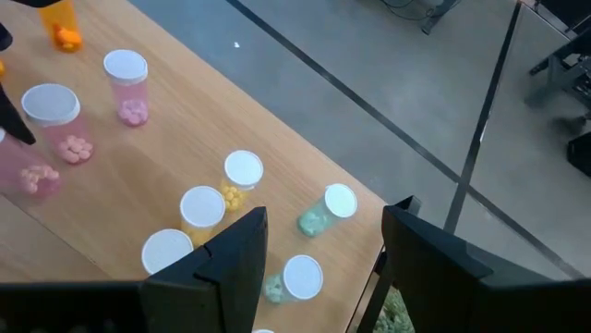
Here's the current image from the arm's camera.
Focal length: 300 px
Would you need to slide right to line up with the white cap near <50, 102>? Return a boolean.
false
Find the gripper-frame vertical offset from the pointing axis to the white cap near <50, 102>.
3.0 cm up
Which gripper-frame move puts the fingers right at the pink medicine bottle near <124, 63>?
13.3 cm left, 5.1 cm up, 12.0 cm forward
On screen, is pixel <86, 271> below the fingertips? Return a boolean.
true
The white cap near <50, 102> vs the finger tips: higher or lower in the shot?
higher
